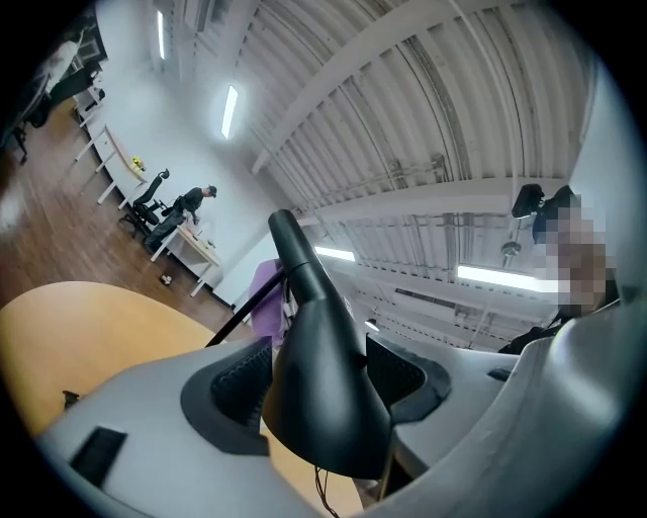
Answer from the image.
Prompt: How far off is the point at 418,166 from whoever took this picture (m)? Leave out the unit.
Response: 1.402

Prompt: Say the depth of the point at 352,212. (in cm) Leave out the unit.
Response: 221.4

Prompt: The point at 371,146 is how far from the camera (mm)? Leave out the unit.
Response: 1561

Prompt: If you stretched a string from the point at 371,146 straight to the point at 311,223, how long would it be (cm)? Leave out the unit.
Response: 191.0

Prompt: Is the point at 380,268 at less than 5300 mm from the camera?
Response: Yes.

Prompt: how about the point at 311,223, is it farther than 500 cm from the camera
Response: No.

